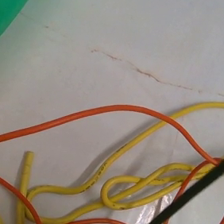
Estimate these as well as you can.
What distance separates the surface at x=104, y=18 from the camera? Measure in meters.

0.159m

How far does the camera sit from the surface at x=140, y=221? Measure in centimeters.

13.2cm

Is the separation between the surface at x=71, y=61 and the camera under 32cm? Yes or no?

Yes

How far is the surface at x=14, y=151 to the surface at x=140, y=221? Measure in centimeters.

6.1cm

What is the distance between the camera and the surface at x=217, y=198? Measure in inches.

5.9in

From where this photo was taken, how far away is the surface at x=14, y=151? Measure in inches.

4.8in

